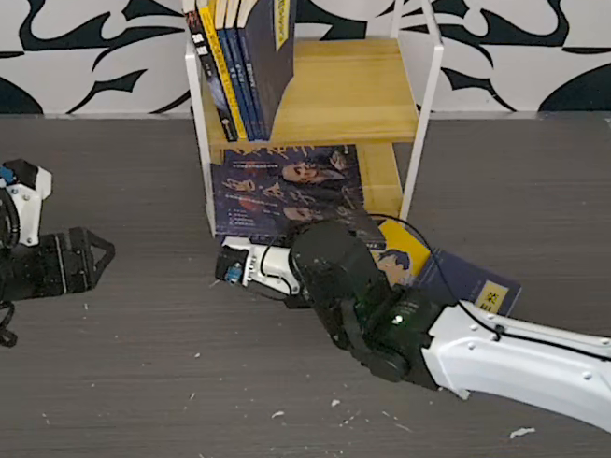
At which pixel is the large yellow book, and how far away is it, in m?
(209, 12), 0.785 m
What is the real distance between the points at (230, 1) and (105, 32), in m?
0.404
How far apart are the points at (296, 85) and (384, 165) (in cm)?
22.0
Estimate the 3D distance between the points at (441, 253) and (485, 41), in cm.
38.7
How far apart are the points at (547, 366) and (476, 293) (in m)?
0.471
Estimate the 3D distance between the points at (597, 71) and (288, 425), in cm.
81.3
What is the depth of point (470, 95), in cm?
125.2
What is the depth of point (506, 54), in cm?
119.9
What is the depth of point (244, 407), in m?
0.911
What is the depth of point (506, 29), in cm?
115.9
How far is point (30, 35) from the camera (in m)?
1.154
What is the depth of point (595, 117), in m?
1.277
